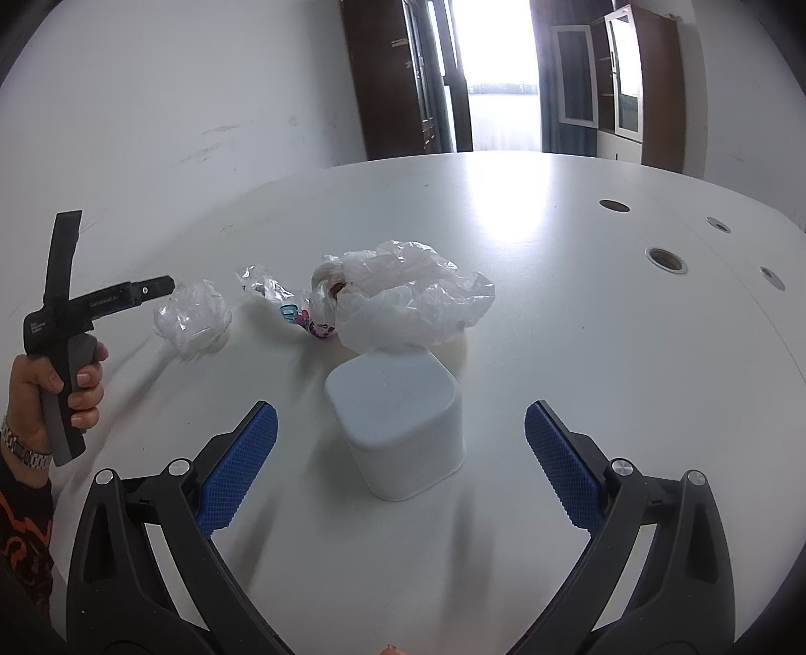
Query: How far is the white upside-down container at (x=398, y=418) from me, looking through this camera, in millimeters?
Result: around 128mm
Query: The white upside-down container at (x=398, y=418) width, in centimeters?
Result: around 5.4cm
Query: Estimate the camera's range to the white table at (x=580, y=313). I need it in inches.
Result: around 9.8in
